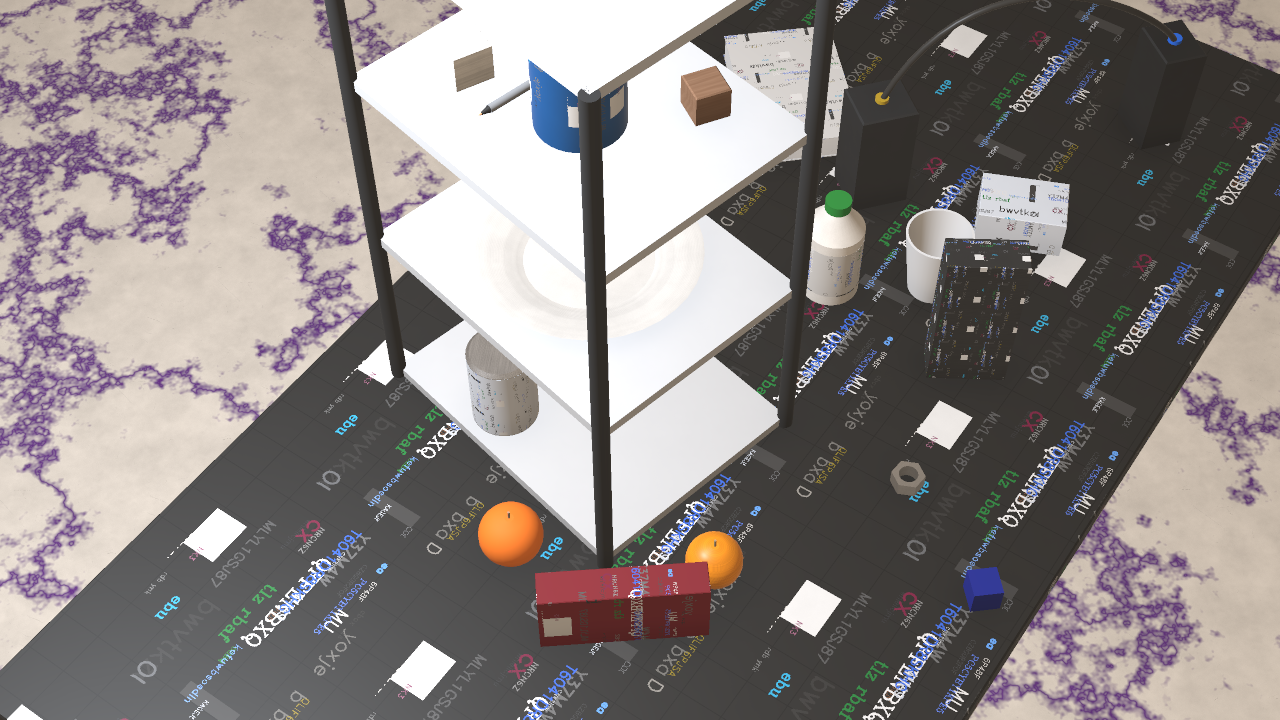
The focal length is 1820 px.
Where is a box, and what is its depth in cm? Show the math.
Location: (1023, 211)
Opposite edges: (977, 207), (1066, 220)
Size in the image = √((1066 - 977)² + (220 - 207)²) = 90 px
Real size ≈ 10.5 cm
Depth = focal length × real size / size in the image = 1820 × 10.5 / 90 = 212.3 cm
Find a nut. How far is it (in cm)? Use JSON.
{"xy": [910, 471], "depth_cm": 197.6}
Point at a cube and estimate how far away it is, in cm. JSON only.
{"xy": [983, 589], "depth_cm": 185.8}
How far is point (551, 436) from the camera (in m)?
2.001
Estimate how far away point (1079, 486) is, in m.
1.973
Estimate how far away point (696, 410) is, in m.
2.023
